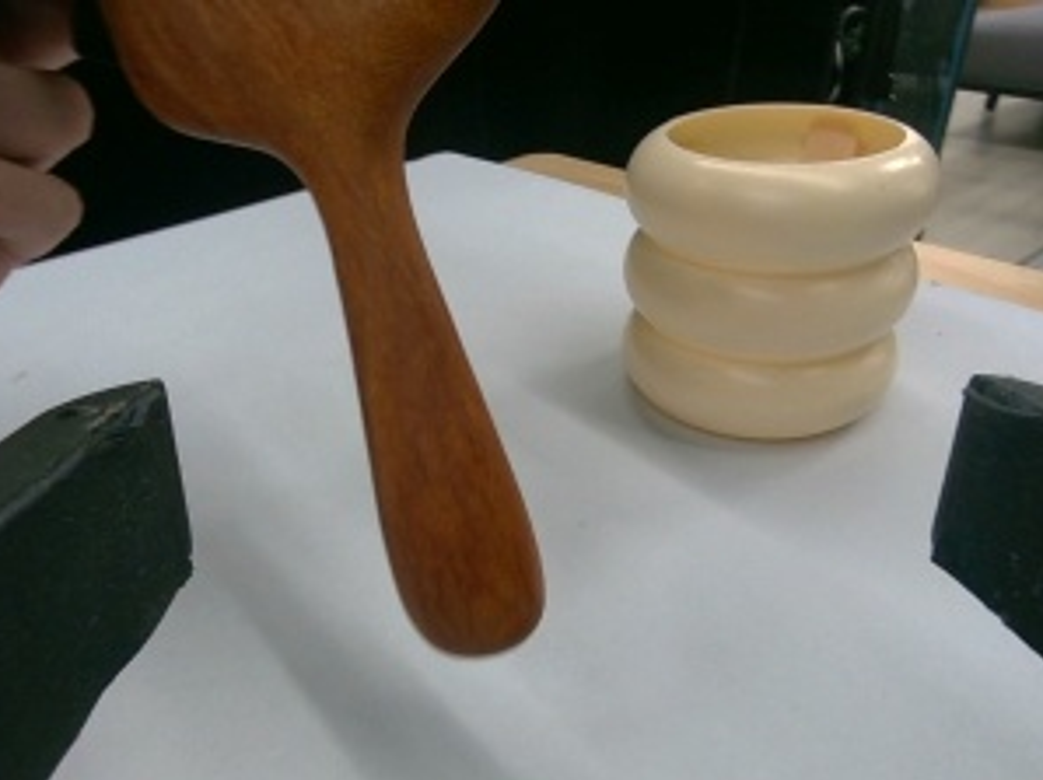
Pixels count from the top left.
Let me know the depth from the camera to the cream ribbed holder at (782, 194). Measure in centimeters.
22.6 cm

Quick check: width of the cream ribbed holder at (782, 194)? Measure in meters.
0.096 m

